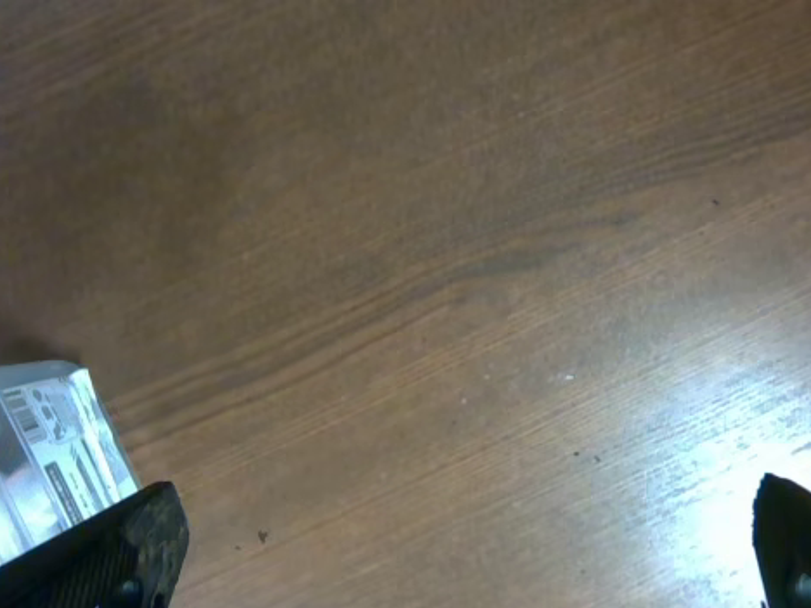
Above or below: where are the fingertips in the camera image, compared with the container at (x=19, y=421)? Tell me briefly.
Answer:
In the camera image, the fingertips are below the container at (x=19, y=421).
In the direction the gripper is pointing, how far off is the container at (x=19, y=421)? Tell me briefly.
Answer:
10.2 cm ahead.
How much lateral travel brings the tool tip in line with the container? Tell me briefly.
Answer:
16.3 cm to the left, approximately.
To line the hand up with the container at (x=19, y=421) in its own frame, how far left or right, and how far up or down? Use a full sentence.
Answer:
It's 16.3 cm to the left and 5.6 cm down in the gripper's frame.
